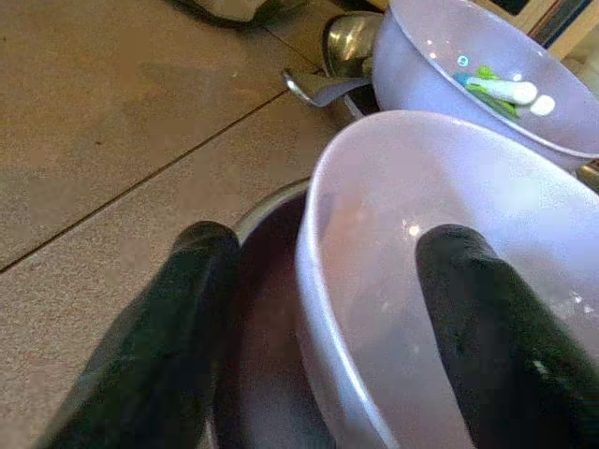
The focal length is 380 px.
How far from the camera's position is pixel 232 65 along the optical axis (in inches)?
8.81

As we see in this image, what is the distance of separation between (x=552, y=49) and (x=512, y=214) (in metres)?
0.19

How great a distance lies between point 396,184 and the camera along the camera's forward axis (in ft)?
0.46

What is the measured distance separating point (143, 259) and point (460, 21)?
235 millimetres

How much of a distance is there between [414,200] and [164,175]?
0.10 m

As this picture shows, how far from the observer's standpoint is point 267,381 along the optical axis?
10.9 centimetres

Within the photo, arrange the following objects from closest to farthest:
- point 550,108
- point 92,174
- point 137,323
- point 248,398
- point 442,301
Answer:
point 137,323
point 442,301
point 248,398
point 92,174
point 550,108

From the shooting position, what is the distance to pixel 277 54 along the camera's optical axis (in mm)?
247

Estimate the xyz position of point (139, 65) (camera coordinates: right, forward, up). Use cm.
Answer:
(-8.4, 19.5, 8.2)

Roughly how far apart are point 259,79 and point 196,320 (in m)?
0.19

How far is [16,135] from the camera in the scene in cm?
14.7

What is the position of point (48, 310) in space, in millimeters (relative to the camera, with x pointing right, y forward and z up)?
(-78, 116, -27)

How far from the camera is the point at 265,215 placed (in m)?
0.11

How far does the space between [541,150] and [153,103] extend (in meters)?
0.18

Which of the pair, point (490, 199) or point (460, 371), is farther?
point (490, 199)

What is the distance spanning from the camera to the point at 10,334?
11.0 cm

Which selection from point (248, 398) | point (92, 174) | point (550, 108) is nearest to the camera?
point (248, 398)

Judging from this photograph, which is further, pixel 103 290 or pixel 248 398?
pixel 103 290

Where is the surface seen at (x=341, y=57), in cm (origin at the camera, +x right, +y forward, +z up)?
(2.4, 22.1, 9.8)

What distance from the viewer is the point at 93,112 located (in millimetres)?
167

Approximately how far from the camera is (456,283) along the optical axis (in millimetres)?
81

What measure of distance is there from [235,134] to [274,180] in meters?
0.03
